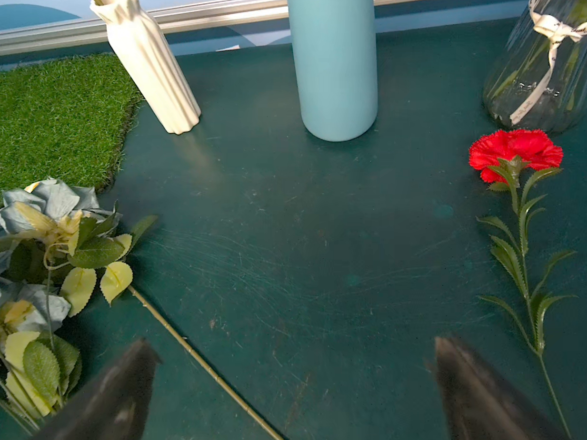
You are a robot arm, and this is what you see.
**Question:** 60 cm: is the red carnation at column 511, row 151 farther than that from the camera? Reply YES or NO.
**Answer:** NO.

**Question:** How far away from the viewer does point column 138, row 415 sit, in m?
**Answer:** About 0.099 m from the camera.

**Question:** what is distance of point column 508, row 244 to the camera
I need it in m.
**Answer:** I'd estimate 0.290 m.

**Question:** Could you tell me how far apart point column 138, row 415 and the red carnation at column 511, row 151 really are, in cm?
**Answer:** Around 35.3 cm, point to point.

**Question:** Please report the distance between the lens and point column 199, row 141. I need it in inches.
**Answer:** About 17.8 in.

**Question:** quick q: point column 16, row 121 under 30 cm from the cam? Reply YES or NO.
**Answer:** NO.

